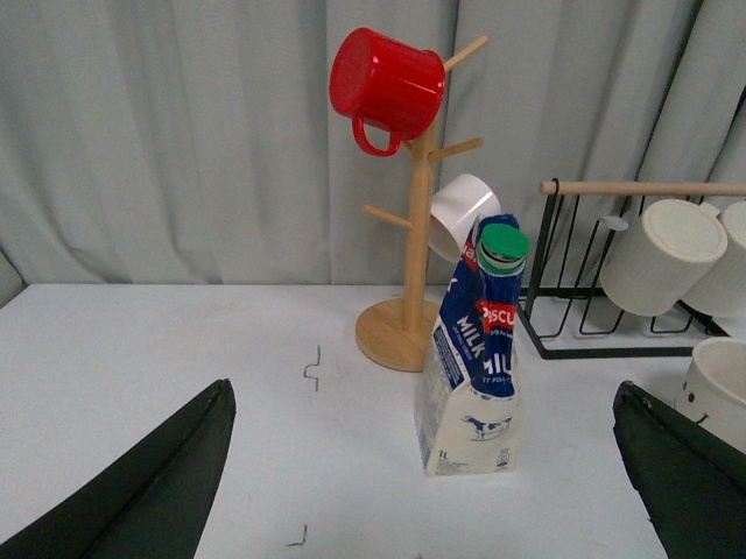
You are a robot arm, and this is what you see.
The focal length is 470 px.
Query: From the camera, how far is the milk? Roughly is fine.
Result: 31 centimetres
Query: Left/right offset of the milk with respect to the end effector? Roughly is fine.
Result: 6 centimetres to the right
